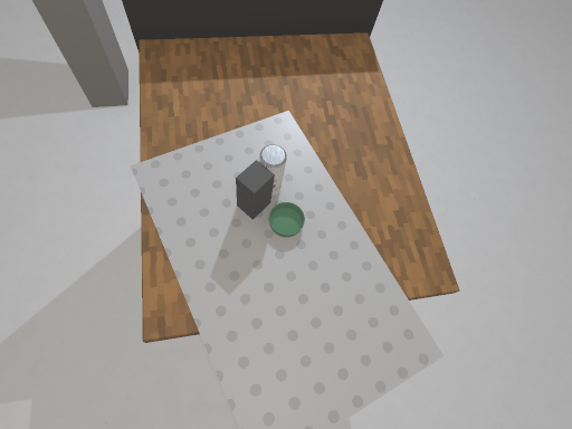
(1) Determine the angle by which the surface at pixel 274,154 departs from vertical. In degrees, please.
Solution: approximately 90°
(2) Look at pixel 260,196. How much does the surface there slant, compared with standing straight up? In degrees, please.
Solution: approximately 1°
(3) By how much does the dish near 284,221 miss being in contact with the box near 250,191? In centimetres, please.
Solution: approximately 1.7 centimetres
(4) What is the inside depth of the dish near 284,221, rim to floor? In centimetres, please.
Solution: approximately 2.2 centimetres
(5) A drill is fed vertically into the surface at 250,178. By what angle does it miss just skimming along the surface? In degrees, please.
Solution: approximately 90°
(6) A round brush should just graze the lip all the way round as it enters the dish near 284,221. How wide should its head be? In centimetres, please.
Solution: approximately 7.4 centimetres
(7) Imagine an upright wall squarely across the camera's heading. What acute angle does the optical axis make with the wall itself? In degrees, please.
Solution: approximately 25°
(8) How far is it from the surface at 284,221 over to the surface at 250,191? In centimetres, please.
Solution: approximately 14.1 centimetres
